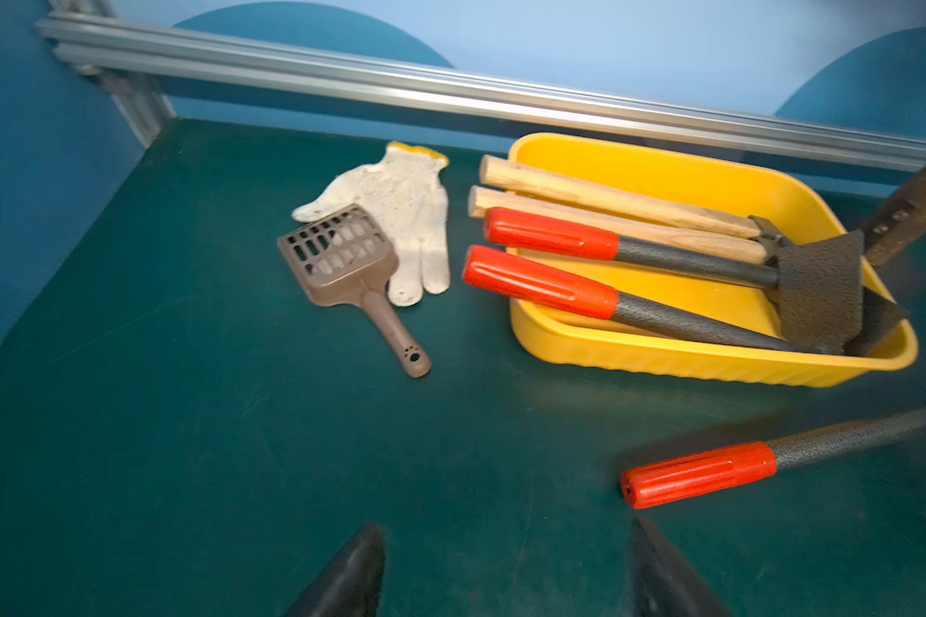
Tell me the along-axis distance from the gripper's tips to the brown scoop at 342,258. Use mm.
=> 244mm.
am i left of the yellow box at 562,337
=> Yep.
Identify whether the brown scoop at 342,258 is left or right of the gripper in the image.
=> Left.
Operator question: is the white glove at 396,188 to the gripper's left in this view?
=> Yep.
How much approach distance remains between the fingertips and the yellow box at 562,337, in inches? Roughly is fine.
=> 7in.
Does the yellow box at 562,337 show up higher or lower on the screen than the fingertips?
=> Higher.
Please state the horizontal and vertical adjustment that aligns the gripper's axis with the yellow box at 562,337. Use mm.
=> Right: 43mm; down: 42mm.
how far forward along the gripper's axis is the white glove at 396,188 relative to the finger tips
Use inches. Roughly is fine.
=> 14in.
